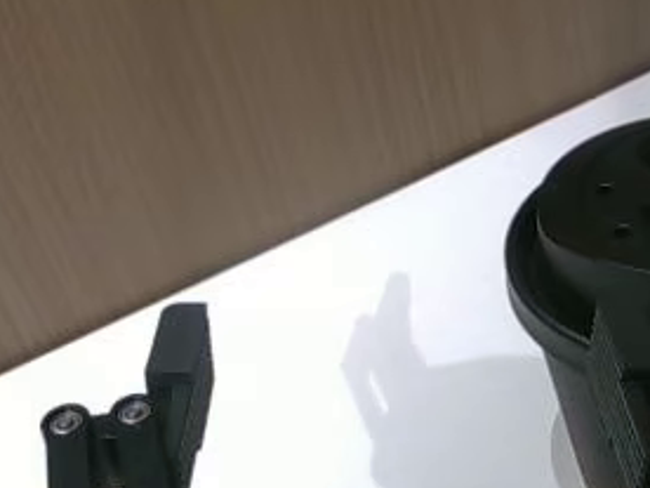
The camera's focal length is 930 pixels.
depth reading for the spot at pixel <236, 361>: 14.7 in
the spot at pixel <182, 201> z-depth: 15.3 in
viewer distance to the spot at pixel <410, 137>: 16.5 in
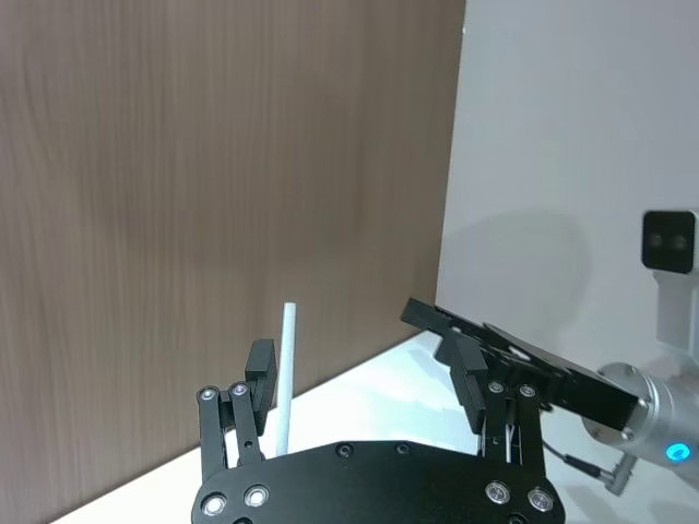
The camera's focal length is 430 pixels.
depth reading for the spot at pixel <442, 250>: 33.3 in
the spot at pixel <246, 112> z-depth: 17.0 in
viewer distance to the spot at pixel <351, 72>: 21.4 in
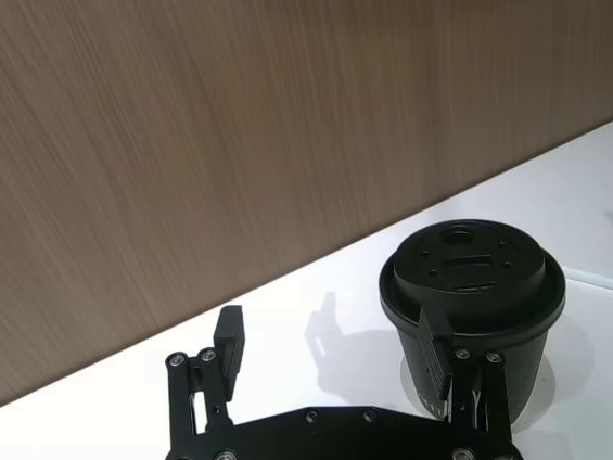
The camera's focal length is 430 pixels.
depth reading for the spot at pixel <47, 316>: 13.3 in
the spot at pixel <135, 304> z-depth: 14.4 in
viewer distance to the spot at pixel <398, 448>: 3.8 in
